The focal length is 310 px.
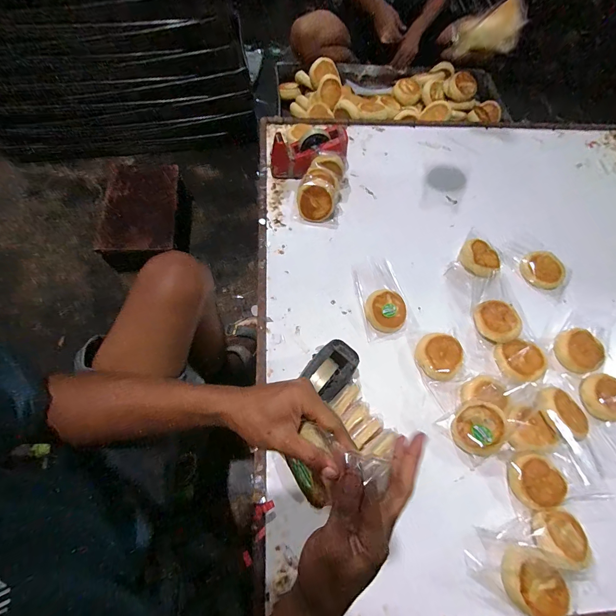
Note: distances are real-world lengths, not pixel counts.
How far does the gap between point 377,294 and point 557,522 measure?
0.514 meters

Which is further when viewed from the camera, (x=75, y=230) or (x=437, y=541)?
(x=75, y=230)

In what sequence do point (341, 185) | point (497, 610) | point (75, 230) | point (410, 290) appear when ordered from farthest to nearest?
point (75, 230), point (341, 185), point (410, 290), point (497, 610)

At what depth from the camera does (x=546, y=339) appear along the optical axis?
71.3 cm

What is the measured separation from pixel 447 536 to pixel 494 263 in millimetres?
606

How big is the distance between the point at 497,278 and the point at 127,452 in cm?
83.7

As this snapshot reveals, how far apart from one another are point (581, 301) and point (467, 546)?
62.7 cm

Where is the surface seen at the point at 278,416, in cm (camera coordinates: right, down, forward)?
(-3.0, 10.9, 31.8)

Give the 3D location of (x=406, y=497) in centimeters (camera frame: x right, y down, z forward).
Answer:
(9.7, 18.6, 31.3)

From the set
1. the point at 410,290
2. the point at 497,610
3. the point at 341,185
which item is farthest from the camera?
the point at 341,185

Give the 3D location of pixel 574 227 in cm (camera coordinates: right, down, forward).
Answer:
(75.2, -22.9, 88.9)

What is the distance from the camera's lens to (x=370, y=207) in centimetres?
86.1

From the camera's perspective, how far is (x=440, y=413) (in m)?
0.642

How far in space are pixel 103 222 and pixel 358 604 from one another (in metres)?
1.187

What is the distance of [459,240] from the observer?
0.825 metres

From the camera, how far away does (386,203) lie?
34.20 inches

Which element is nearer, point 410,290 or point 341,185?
point 410,290

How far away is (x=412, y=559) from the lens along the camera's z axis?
0.560 meters

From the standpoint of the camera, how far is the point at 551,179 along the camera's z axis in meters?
0.928

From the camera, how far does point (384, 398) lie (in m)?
0.655

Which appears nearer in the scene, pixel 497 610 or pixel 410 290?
pixel 497 610

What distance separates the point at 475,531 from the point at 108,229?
1248mm

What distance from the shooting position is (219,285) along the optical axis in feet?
3.207
